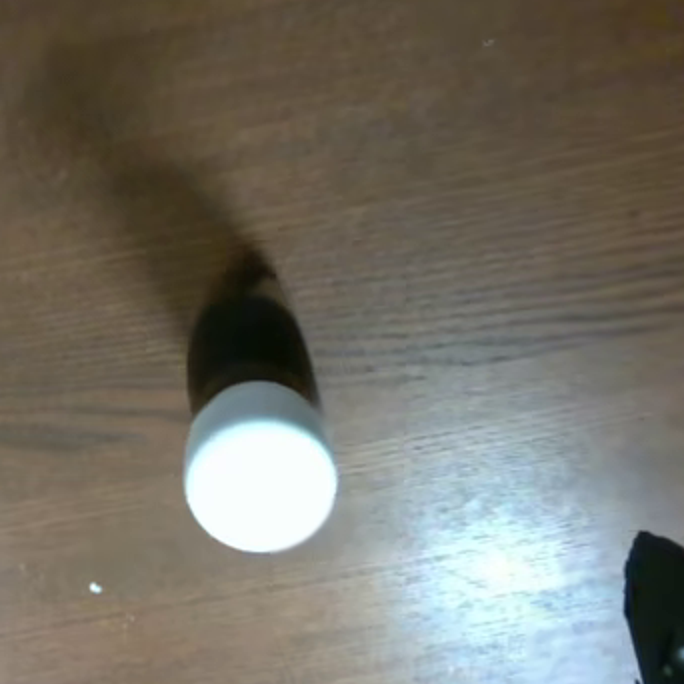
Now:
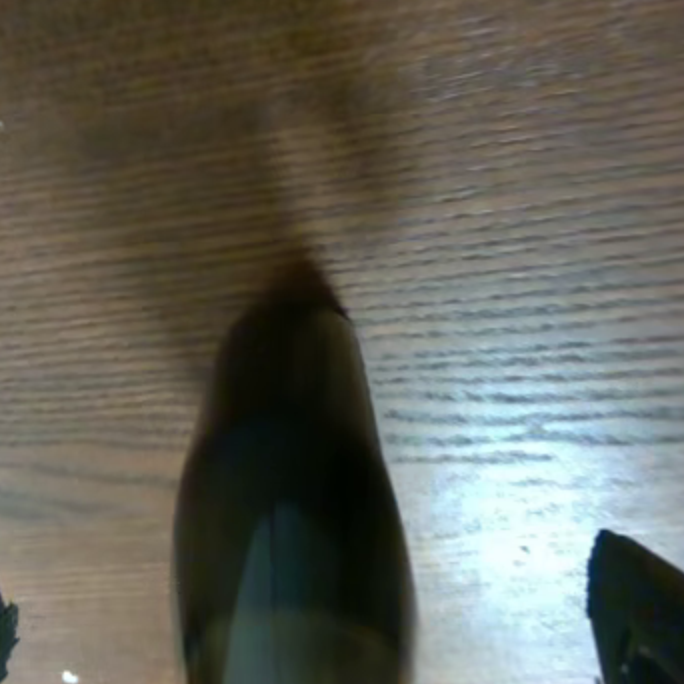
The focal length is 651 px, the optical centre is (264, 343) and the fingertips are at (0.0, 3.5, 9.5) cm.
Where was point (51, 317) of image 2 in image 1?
[89, 296]
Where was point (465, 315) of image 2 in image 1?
[357, 280]
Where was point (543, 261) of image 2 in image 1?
[400, 242]
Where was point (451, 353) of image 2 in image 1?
[352, 305]
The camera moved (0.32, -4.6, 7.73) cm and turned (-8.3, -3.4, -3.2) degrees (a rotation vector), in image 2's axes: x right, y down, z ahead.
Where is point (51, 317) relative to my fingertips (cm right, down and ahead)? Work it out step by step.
Match in image 1: (89, 296)
Lens distortion: small
Corrected for the turn = (89, 296) rotated by (8.3, 3.4, 3.2) degrees = (132, 192)
Disparity in y = 192 − 317 = -125 px
Pixels from centre = 192 − 343 = -151 px
Depth = (focal length × move down − pixels from centre × move ahead) ÷ disparity = (651 × (-4.6) − (-151) × 7.73) ÷ (-125) = (-2994.6 − (-1167.23)) ÷ (-125) = -1827.37 ÷ (-125) = 14.6 cm
Right of the camera = (x − centre x) × depth ÷ focal length = (51 − 264) × 14.6 ÷ 651 = -4.8 cm
Down from the camera = (y − centre y) × depth ÷ focal length = (317 − 343) × 14.6 ÷ 651 = -0.6 cm
From the fingertips = (right, down, depth) − fingertips = (-4.8, -0.6, 14.6) − (0.0, 3.5, 9.5) = (-4.8, -4.1, 5.1) cm
Would the fingertips close on that exact spot? no
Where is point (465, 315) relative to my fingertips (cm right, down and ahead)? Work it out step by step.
Match in image 1: (357, 280)
Lens distortion: small
Corrected for the turn = (357, 280) rotated by (8.3, 3.4, 3.2) degrees = (406, 188)
Disparity in y = 188 − 315 = -127 px
Pixels from centre = 188 − 343 = -155 px
Depth = (focal length × move down − pixels from centre × move ahead) ÷ disparity = (651 × (-4.6) − (-155) × 7.73) ÷ (-127) = (-2994.6 − (-1198.15)) ÷ (-127) = -1796.45 ÷ (-127) = 14.1 cm
Right of the camera = (x − centre x) × depth ÷ focal length = (465 − 264) × 14.1 ÷ 651 = 4.4 cm
Down from the camera = (y − centre y) × depth ÷ focal length = (315 − 343) × 14.1 ÷ 651 = -0.6 cm
From the fingertips = (right, down, depth) − fingertips = (4.4, -0.6, 14.1) − (0.0, 3.5, 9.5) = (4.4, -4.1, 4.6) cm
Would the fingertips close on that exact spot? no
